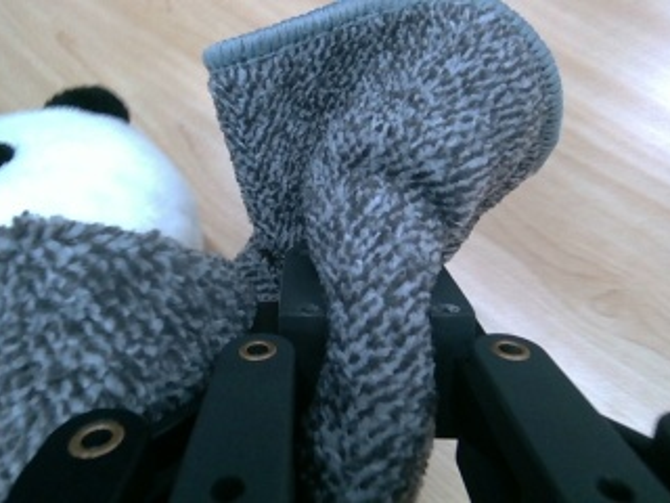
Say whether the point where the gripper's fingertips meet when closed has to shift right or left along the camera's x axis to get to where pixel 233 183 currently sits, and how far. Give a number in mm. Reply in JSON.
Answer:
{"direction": "left", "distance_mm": 59}

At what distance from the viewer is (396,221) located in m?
0.082

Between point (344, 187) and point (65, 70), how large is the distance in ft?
0.899

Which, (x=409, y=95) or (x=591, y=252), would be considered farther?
(x=591, y=252)

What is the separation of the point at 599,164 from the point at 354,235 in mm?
198

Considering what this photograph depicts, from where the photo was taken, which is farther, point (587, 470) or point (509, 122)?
point (509, 122)

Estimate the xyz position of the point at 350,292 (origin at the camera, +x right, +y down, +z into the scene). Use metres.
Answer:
(0.003, 0.007, 0.077)

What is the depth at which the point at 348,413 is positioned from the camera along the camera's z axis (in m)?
0.071

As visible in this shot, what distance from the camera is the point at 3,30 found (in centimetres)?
29.0

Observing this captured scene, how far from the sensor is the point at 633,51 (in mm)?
246

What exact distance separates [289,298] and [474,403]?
0.035 m

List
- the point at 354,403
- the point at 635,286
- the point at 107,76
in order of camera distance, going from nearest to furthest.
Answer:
the point at 354,403, the point at 635,286, the point at 107,76

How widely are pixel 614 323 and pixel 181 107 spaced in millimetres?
247

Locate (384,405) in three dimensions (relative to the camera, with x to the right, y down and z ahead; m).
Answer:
(0.007, 0.024, 0.070)

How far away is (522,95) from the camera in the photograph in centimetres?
8.9

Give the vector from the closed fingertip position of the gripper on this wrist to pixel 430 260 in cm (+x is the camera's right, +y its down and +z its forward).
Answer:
(1.2, -0.5, -3.0)

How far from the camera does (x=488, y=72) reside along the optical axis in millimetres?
87

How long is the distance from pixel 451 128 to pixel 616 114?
0.656 ft

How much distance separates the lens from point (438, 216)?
3.46 inches

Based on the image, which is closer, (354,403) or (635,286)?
(354,403)

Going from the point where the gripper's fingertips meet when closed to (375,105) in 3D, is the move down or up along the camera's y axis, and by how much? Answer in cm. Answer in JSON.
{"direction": "up", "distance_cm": 3.4}

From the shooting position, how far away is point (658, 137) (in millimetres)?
230

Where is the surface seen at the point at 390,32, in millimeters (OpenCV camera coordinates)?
(11, -43, 90)

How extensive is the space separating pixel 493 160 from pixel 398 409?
0.051 metres

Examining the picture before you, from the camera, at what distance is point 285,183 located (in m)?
0.104

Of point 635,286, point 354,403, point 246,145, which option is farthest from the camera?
point 635,286

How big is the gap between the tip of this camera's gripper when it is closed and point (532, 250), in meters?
0.137
